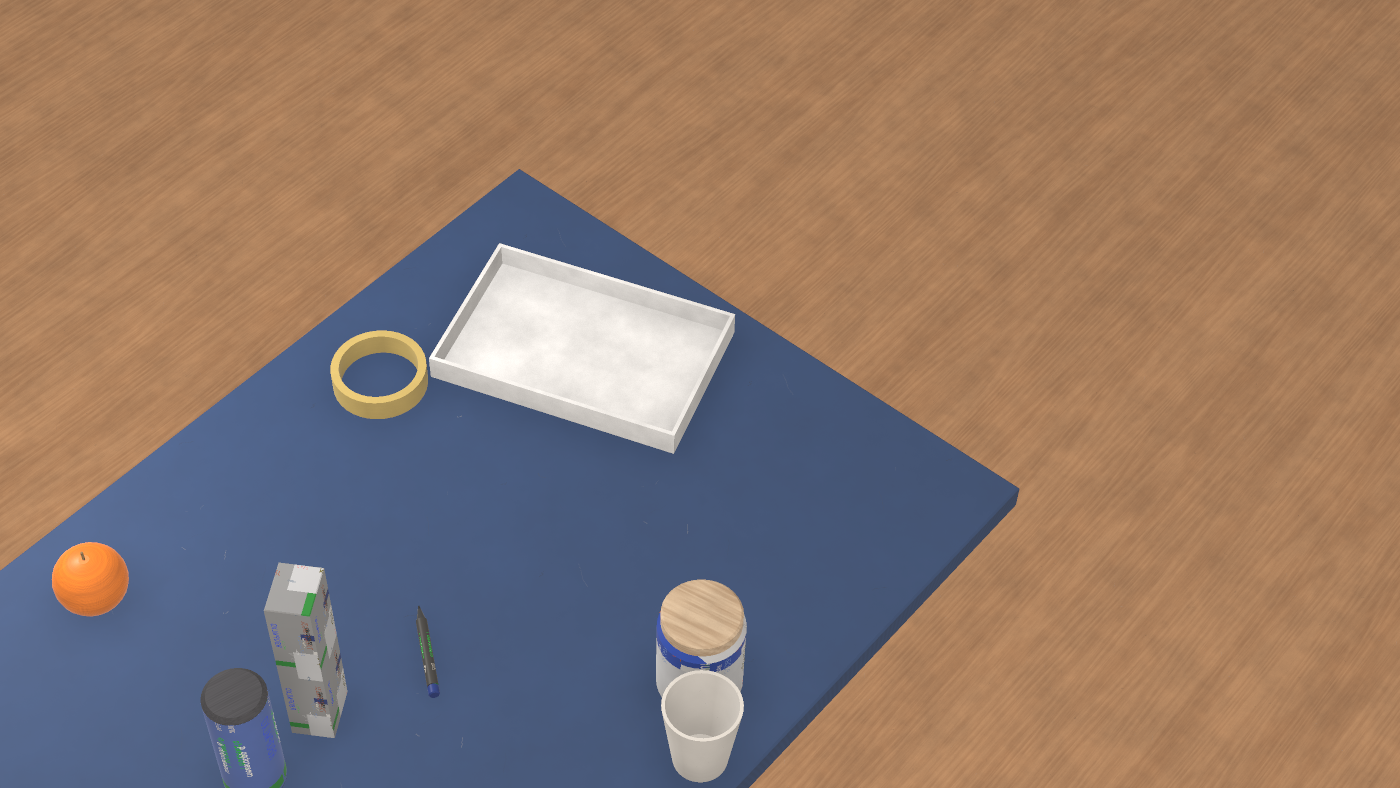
(1) Distance of the cup at (701, 717) from the lens, in m? No need to be exact.
Solution: Estimated at 1.9 m.
(2) Tell me if the tray at (584, 347) is farther away than the box at (306, 649). Write 1 for yes and 0 for no.
Solution: 1
(3) I'm trying to figure out if point (659, 318) or point (22, 537) is closer to the camera. Which?
Solution: point (659, 318)
(4) How far apart, point to point, are the cup at (701, 717) and the tray at (584, 347), in m? No need to be exact.
Solution: That's roughly 0.4 m.
(5) Tell me the distance from the camera to point (250, 138). (Unit: m) No need to be exact.
Solution: About 3.4 m from the camera.
